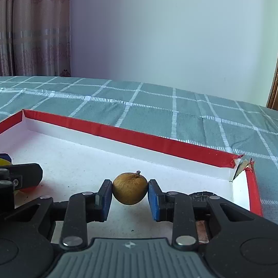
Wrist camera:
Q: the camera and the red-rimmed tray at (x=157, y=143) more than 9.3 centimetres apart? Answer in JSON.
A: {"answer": true}
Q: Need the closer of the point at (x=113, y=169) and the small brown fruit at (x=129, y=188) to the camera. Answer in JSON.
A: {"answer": "small brown fruit at (x=129, y=188)"}
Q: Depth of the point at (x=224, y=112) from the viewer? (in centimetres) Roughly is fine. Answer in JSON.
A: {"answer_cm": 41}
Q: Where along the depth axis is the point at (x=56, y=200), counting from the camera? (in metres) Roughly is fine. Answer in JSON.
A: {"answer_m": 0.17}
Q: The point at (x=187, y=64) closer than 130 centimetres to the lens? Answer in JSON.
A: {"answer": true}
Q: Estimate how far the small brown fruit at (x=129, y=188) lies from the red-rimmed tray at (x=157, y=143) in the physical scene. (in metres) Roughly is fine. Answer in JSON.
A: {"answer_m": 0.10}
